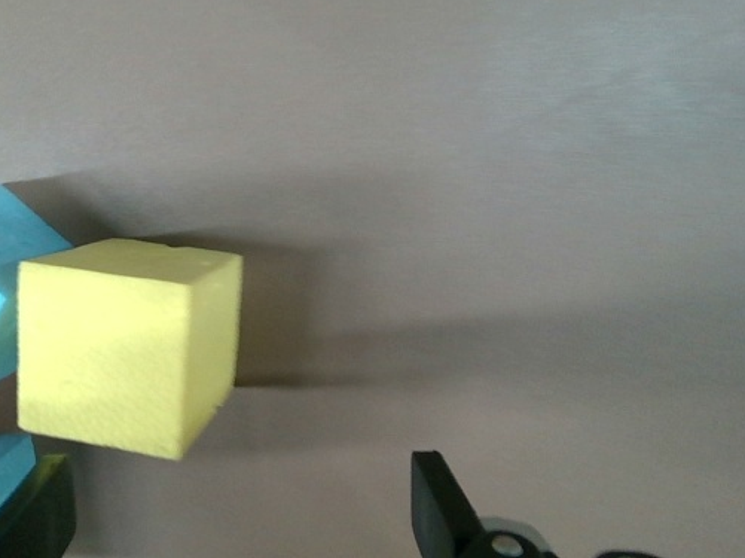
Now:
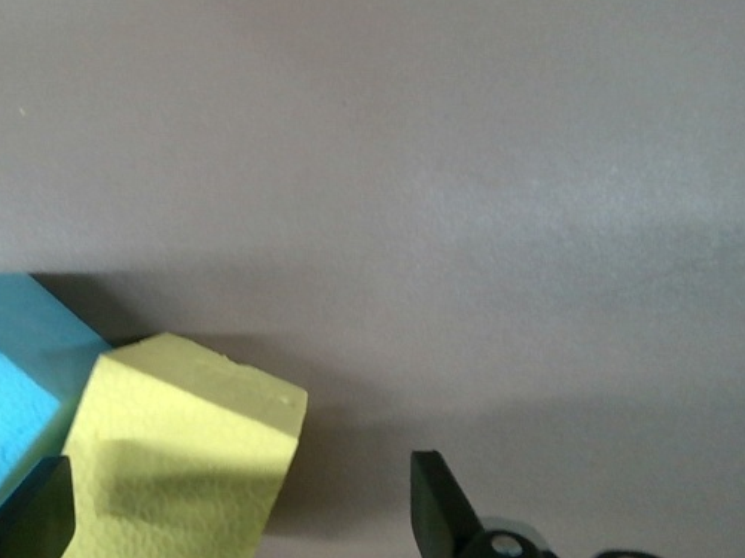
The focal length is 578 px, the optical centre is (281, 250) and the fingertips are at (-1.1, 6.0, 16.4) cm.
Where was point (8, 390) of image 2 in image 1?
out of view
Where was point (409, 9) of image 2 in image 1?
out of view
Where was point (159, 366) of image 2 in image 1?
[86, 260]
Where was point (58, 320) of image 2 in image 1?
[23, 226]
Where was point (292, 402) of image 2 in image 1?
[214, 263]
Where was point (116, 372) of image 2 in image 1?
[38, 271]
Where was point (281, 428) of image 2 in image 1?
[181, 281]
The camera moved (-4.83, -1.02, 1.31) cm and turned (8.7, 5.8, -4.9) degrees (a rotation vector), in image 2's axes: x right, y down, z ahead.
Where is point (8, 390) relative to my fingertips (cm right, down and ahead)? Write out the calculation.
In image 1: out of view, so can't triangulate
Depth ≈ 16.1 cm
Right of the camera = (x - centre x) × depth / focal length = (8 - 281) × 16.1 / 578 = -7.6 cm
Down from the camera = (y - centre y) × depth / focal length = (390 - 250) × 16.1 / 578 = 3.9 cm
From the fingertips = (right, down, depth) - fingertips = (-7.6, 3.9, 16.1) - (-1.1, 6.0, 16.4) = (-6.5, -2.1, -0.3) cm
Would the fingertips close on that exact spot? no
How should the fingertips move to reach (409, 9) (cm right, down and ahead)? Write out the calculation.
In image 1: out of view, so can't triangulate
Depth ≈ 21.7 cm
Right of the camera = (x - centre x) × depth / focal length = (409 - 281) × 21.7 / 578 = 4.8 cm
Down from the camera = (y - centre y) × depth / focal length = (9 - 250) × 21.7 / 578 = -9.0 cm
From the fingertips = (right, down, depth) - fingertips = (4.8, -9.0, 21.7) - (-1.1, 6.0, 16.4) = (5.9, -15.0, 5.3) cm
Would the fingertips close on that exact spot? no
